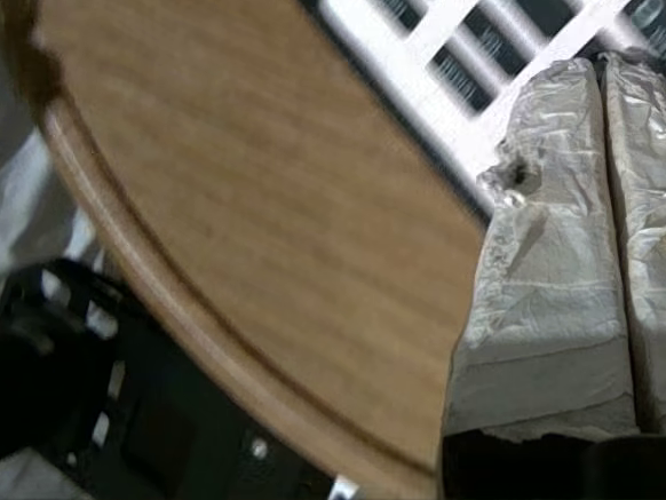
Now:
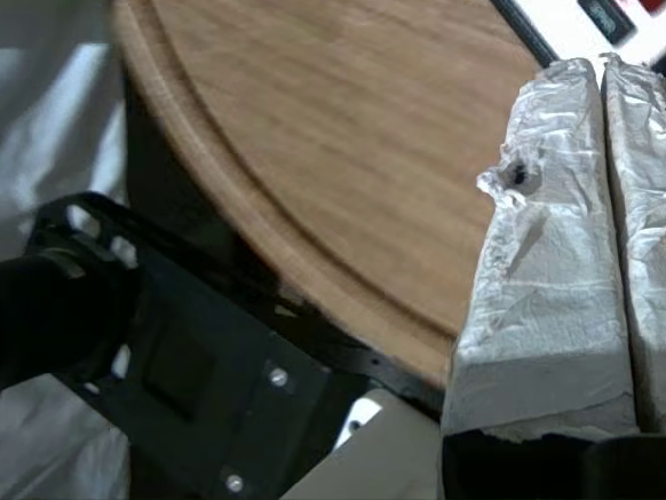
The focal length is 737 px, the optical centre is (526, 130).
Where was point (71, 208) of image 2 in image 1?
[44, 275]
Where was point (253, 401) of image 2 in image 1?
[235, 476]
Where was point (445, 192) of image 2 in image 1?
[391, 314]
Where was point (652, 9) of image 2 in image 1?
hidden
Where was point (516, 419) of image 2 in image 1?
on the gripper
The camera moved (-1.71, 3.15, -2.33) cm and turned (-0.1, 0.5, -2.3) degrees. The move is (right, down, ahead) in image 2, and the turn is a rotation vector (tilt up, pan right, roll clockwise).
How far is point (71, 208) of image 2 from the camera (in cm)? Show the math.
Same point in image 1: (44, 275)
Lens distortion: small
Corrected for the turn = (44, 275) rotated by (0.1, -0.5, 2.3) degrees = (29, 255)
Disparity in y = 255 - 208 = 47 px
Pixels from centre = 255 - 130 = 125 px
Depth = (focal length · move down - pixels from centre · move ahead) / disparity = (737 · 3.15 - 125 · (-2.33)) / 47 = (2321.55 - (-291.25)) / 47 = 2612.8 / 47 = 55.6 cm
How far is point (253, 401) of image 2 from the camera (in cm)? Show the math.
Same point in image 1: (235, 476)
Lens distortion: small
Corrected for the turn = (235, 476) rotated by (0.1, -0.5, 2.3) degrees = (214, 464)
Disparity in y = 464 - 401 = 63 px
Pixels from centre = 464 - 130 = 334 px
Depth = (focal length · move down - pixels from centre · move ahead) / disparity = (737 · 3.15 - 334 · (-2.33)) / 63 = (2321.55 - (-778.22)) / 63 = 3099.77 / 63 = 49.2 cm
